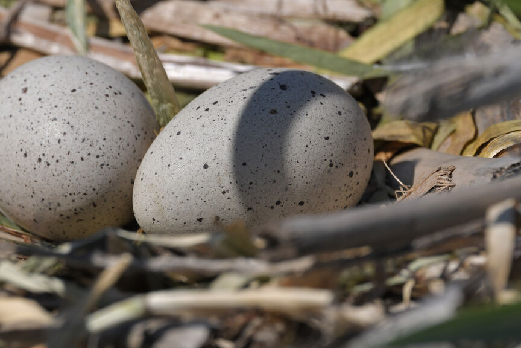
[request] Would you mind estimating how wide the speckled egg at pixel (255, 155) is? Tell me briefly.
[reply] The breadth of the speckled egg at pixel (255, 155) is about 3.2 centimetres.
[request] how long is the speckled egg at pixel (255, 155)
Tell me briefly.
[reply] Judging from the image, the speckled egg at pixel (255, 155) is about 5.3 centimetres long.
[request] Report the depth value at the speckled egg at pixel (255, 155). Tell me briefly.
[reply] The speckled egg at pixel (255, 155) has a depth from the camera of 16.0 centimetres.
